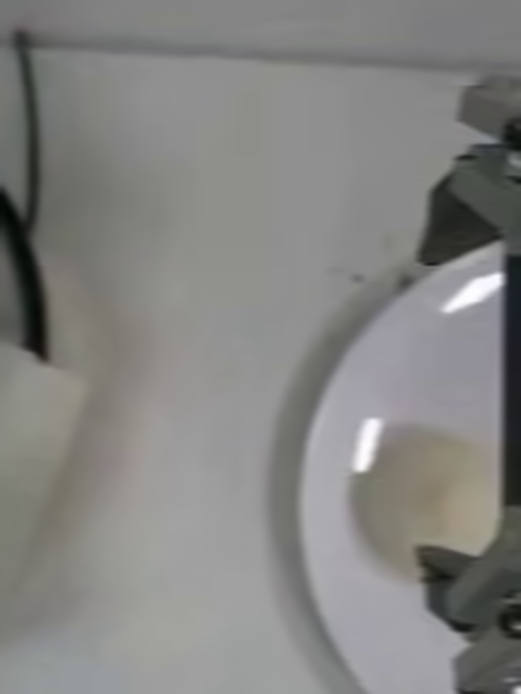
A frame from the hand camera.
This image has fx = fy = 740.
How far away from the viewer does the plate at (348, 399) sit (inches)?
16.6

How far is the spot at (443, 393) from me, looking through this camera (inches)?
16.7

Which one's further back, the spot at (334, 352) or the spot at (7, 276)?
spot at (334, 352)

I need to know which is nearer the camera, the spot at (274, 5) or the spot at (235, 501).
spot at (235, 501)

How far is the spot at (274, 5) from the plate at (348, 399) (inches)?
11.3

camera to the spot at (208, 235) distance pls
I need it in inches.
19.2

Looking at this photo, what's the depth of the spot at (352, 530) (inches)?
15.9

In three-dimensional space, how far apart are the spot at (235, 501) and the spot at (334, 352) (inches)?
4.2

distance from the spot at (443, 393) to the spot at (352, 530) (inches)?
3.7

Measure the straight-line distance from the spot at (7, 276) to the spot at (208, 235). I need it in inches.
7.1

